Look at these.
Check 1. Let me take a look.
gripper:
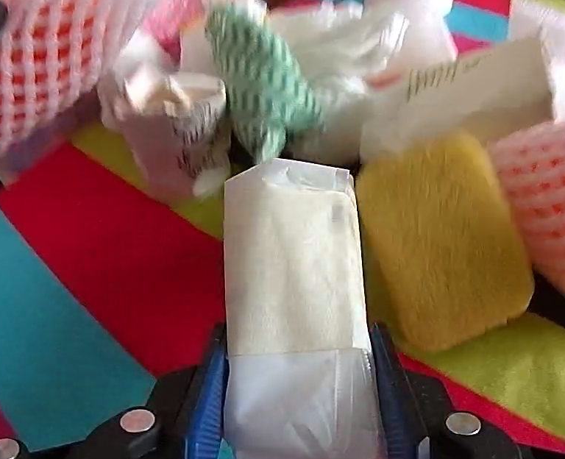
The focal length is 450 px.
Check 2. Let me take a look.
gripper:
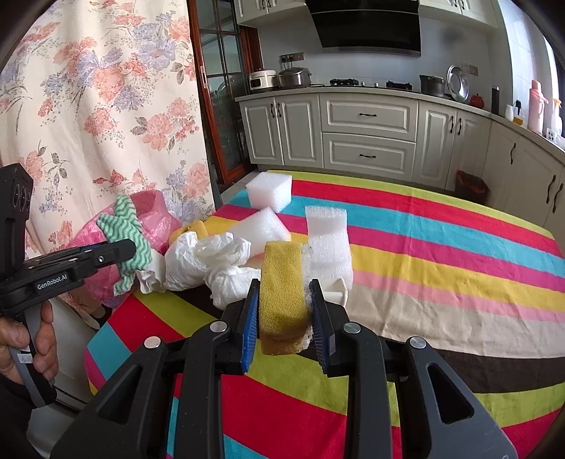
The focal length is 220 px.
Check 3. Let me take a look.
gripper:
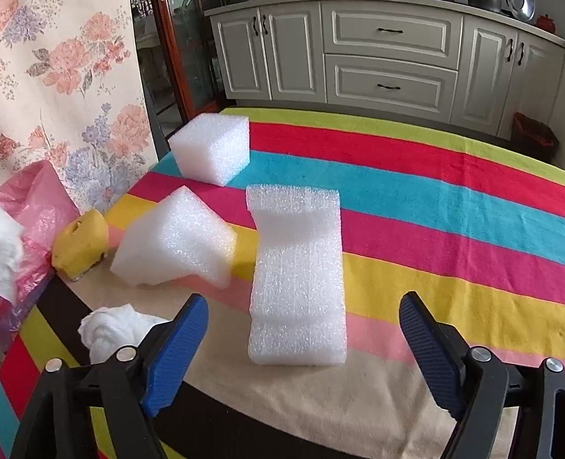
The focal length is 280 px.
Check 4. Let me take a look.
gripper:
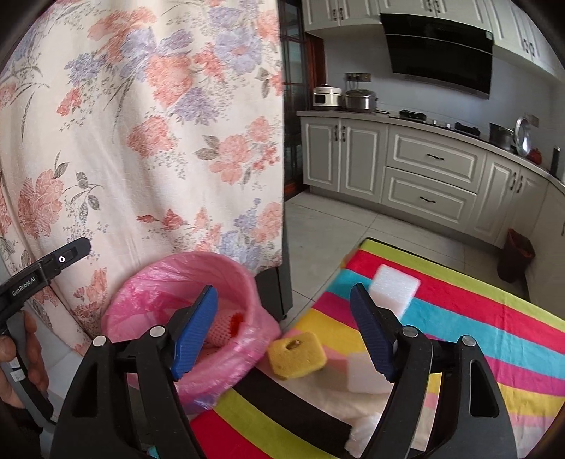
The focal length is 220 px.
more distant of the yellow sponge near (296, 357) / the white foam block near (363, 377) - The yellow sponge
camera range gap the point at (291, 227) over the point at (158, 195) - 1330 mm
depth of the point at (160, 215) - 349 mm
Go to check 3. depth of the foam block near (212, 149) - 249 mm
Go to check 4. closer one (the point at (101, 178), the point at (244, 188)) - The point at (101, 178)
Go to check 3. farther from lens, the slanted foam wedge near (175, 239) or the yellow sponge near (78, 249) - The yellow sponge
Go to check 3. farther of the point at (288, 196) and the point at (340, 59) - The point at (340, 59)
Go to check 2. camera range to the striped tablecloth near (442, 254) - 256 mm
